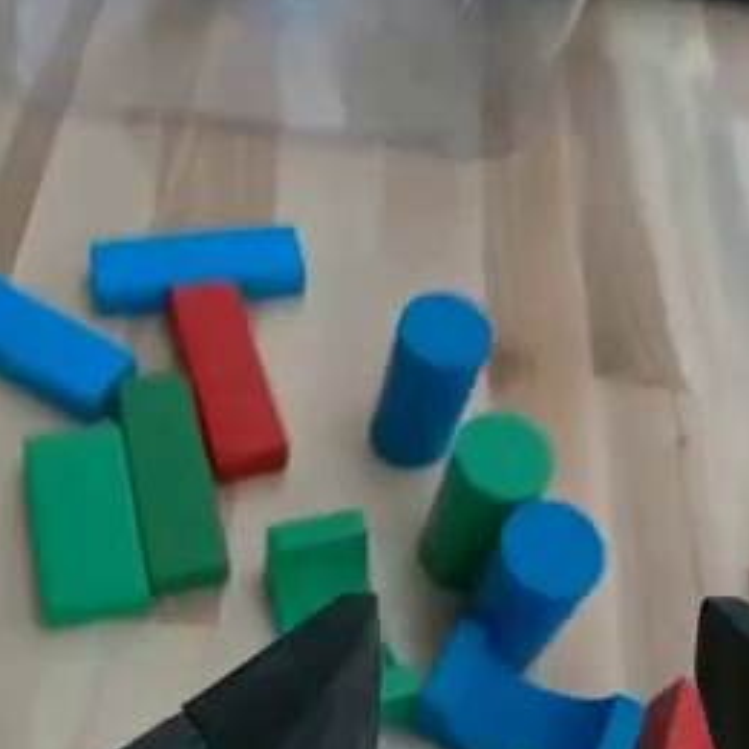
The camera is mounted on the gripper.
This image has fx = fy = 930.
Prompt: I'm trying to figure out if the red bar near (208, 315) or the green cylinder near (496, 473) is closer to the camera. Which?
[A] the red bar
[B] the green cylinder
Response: B

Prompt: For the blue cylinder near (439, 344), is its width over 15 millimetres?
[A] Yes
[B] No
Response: A

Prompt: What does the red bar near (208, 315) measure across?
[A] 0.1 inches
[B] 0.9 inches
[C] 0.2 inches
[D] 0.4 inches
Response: B

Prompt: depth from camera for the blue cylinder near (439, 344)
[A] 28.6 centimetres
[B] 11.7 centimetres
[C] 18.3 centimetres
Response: A

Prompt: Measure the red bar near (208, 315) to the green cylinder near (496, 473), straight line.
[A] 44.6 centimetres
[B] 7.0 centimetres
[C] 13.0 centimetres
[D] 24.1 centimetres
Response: C

